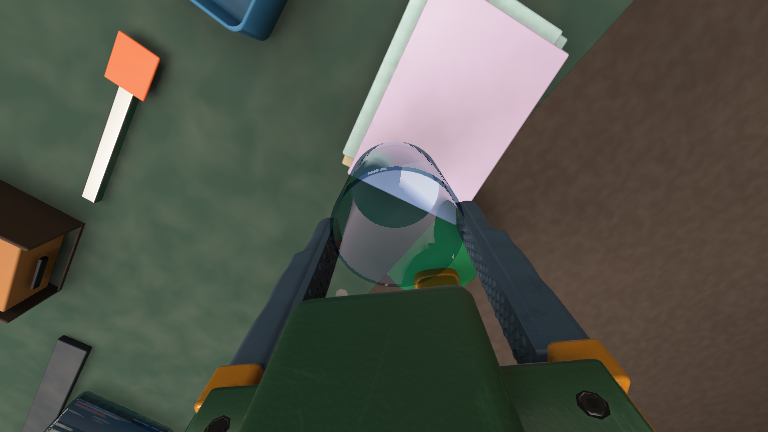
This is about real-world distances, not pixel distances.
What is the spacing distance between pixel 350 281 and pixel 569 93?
102.6cm

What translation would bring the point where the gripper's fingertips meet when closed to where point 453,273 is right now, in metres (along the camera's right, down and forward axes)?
(0.230, 0.193, 0.827)

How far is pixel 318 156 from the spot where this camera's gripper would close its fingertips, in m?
0.168

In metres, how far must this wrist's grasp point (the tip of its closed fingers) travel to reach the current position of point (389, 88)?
0.132

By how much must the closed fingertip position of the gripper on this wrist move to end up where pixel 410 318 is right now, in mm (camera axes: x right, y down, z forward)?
(-4, 11, -125)

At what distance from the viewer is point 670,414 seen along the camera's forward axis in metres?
1.654

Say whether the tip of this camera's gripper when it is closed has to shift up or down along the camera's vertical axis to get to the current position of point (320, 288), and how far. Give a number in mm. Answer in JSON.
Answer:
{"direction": "down", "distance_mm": 26}

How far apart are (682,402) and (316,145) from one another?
243.1 centimetres

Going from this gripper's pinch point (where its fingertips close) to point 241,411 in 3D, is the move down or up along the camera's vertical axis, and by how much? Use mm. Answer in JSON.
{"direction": "down", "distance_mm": 34}

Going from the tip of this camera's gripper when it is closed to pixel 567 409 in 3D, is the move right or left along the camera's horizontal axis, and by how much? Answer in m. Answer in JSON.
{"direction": "right", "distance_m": 0.023}

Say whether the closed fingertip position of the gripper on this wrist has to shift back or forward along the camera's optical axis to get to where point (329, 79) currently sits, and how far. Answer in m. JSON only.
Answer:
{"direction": "forward", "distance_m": 0.105}

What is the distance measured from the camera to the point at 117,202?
0.326 m

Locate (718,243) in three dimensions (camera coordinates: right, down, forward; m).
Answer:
(1.383, 0.114, 1.202)

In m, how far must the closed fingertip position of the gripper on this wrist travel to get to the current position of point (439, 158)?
0.120

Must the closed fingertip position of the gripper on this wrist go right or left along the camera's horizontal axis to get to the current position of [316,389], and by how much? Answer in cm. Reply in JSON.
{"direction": "left", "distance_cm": 1.6}

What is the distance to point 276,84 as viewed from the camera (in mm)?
275

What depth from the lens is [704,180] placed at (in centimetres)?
109.3

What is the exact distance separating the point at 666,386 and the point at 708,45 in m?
1.661

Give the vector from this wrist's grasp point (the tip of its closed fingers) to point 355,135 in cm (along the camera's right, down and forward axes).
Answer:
(-3.4, -7.7, 9.7)

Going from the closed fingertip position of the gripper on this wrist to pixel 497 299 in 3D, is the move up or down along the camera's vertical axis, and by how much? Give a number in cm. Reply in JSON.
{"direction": "down", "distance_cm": 2.5}
